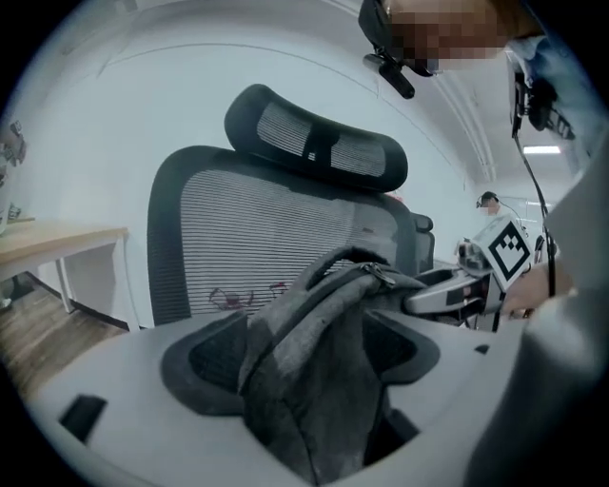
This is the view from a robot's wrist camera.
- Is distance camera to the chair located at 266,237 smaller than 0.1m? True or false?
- false
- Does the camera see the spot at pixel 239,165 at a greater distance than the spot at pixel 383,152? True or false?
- false
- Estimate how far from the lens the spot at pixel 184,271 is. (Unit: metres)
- 0.156m
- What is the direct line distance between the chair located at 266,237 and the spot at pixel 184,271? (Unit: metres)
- 0.127m
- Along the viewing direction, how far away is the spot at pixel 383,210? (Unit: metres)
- 0.305m
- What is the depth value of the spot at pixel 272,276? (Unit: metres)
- 0.214m
